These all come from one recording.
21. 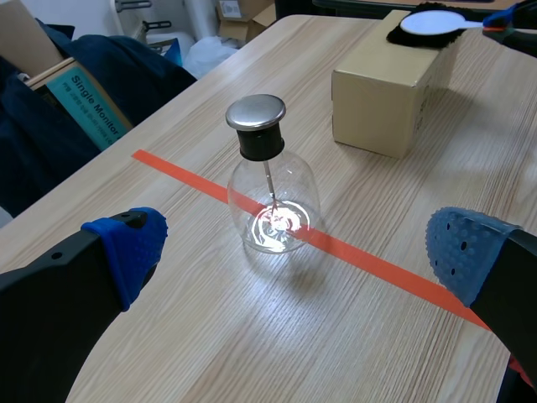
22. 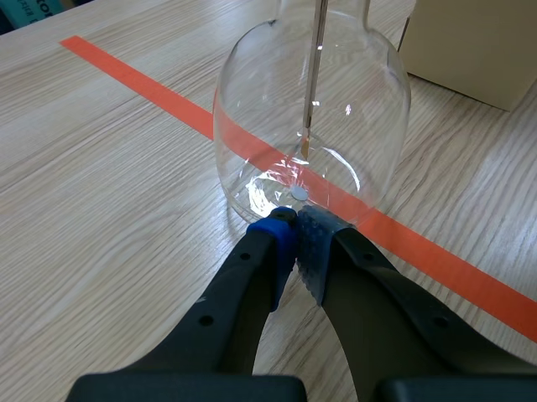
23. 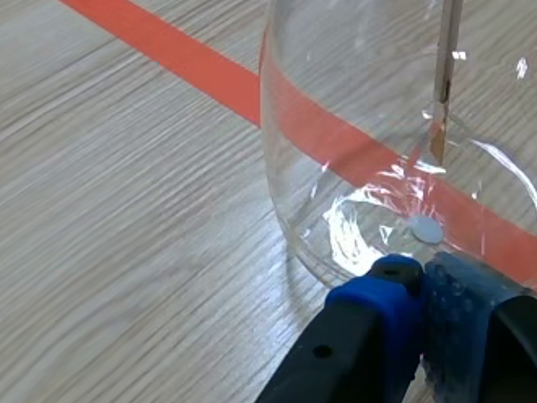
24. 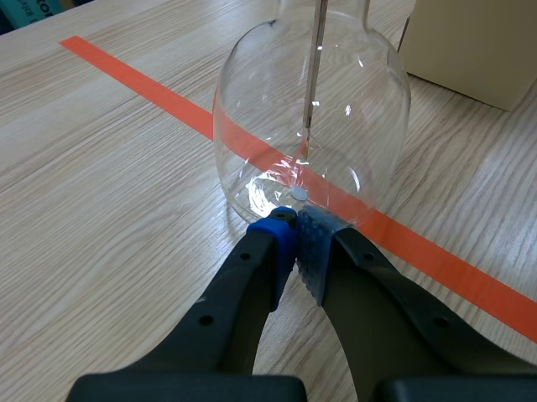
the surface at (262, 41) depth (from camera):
0.126 m
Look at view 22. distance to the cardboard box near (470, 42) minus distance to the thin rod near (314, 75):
0.105 m
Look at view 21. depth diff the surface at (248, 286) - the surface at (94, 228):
0.254 m
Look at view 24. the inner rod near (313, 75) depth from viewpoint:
0.125 m
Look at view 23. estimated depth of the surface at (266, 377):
0.171 m
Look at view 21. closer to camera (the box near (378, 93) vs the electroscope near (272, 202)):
The electroscope
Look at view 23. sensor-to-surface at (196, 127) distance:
0.241 m
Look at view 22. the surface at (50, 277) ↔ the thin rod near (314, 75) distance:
0.165 m
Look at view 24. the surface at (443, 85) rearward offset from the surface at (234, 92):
0.120 m
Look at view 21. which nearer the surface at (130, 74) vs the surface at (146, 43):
The surface at (130, 74)
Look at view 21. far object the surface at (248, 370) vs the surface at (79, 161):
The surface at (79, 161)
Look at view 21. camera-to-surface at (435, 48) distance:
0.372 m
